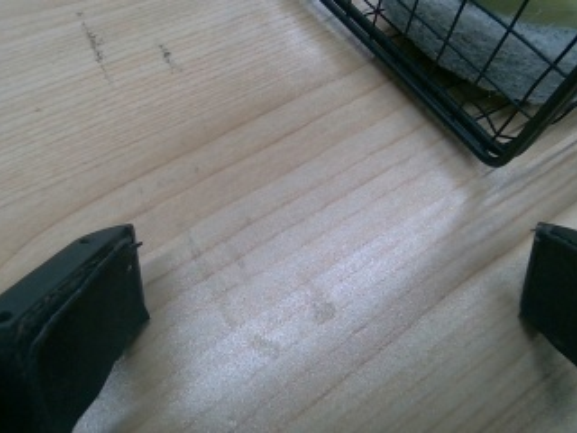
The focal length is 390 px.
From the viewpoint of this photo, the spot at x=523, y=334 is 3.8 in away.
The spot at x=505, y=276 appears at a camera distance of 4.0 in.
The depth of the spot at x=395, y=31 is 5.5 in.
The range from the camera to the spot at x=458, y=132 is 4.5 in.
